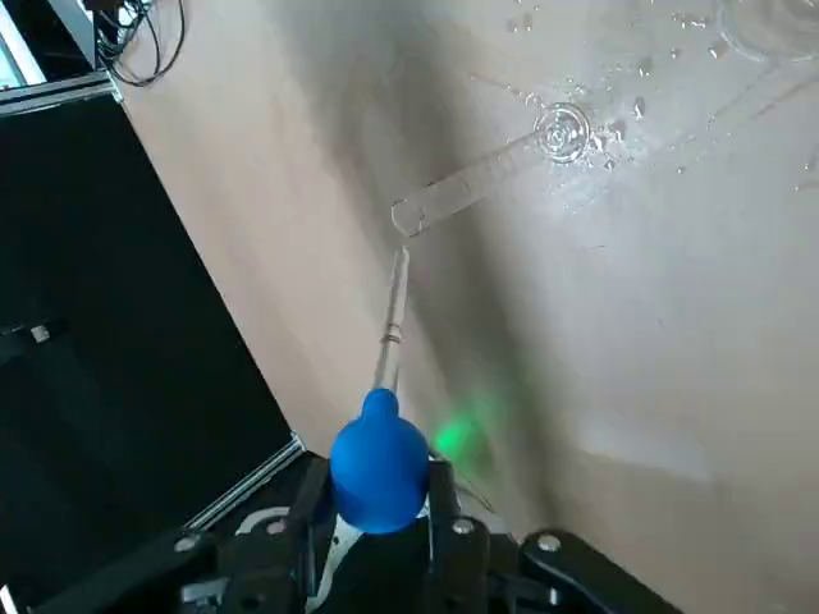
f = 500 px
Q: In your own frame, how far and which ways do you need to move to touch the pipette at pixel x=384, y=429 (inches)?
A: right by 0.0 inches; up by 0.8 inches; back by 0.4 inches
